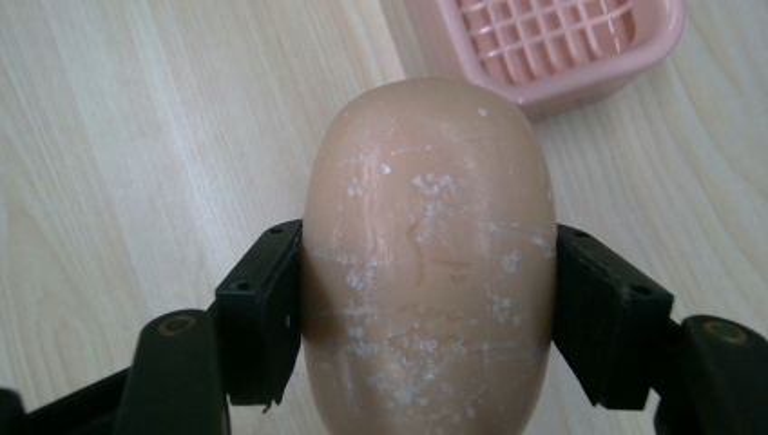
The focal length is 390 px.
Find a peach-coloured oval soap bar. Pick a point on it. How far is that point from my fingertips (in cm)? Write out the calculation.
Where the fingertips would meet: at (414, 247), depth ~ 11.2 cm
Peach-coloured oval soap bar: at (428, 260), depth ~ 7.1 cm
Ahead = object depth - fingertip depth = 7.1 - 11.2 = -4.1 cm
Right of the fingertips ~ -0.1 cm
Down from the fingertips ~ -0.1 cm
Distance = sqrt(ahead**2 + right**2 + down**2) = sqrt((-4.1)**2 + (-0.1)**2 + (-0.1)**2) = 4.1 cm
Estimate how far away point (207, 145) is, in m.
0.163
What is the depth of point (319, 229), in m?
0.078
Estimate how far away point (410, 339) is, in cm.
7.1
